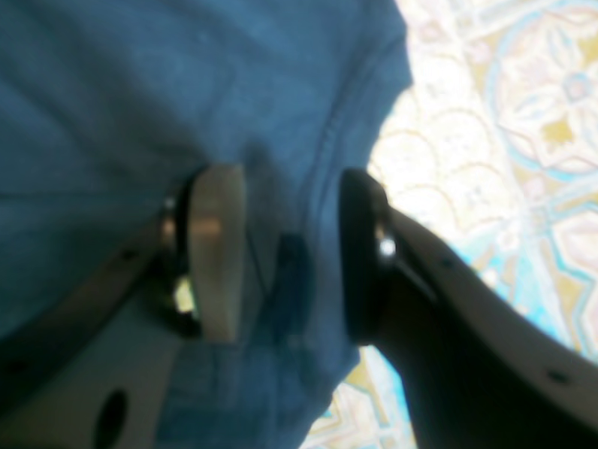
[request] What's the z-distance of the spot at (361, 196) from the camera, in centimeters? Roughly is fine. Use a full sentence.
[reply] From where the picture was taken, the spot at (361, 196) is about 9 centimeters away.
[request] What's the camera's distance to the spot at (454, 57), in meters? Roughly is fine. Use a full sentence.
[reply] In this image, the depth of the spot at (454, 57) is roughly 0.20 meters.
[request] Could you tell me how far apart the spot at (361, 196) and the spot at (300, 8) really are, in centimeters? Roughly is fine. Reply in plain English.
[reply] Straight-line distance, the spot at (361, 196) to the spot at (300, 8): 13 centimeters.
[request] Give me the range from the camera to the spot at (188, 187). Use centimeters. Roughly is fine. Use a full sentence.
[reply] Measured from the camera, the spot at (188, 187) is 9 centimeters away.
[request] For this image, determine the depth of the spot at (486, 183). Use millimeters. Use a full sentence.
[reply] In camera coordinates, the spot at (486, 183) has a depth of 206 millimeters.
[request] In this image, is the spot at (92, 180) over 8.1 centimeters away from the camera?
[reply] Yes
